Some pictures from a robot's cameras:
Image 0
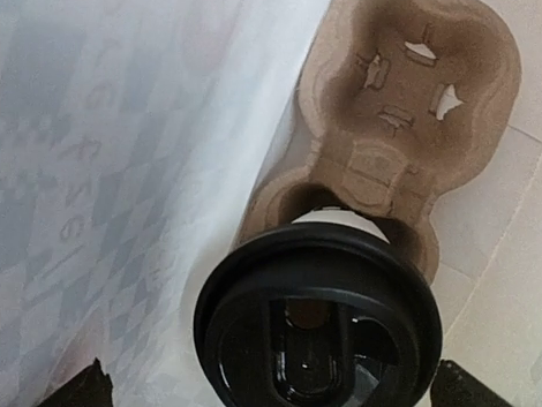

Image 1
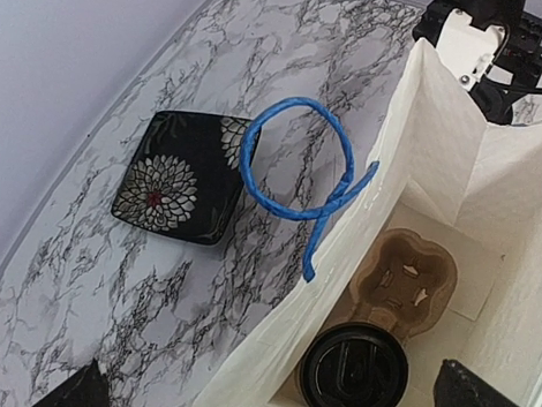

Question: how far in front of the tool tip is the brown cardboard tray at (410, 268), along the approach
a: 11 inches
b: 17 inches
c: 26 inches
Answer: a

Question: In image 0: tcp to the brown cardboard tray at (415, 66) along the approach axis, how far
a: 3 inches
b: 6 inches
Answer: b

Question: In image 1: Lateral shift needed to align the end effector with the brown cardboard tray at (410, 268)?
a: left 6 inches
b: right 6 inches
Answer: b

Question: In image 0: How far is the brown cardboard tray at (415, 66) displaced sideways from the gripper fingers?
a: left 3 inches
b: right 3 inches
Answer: b

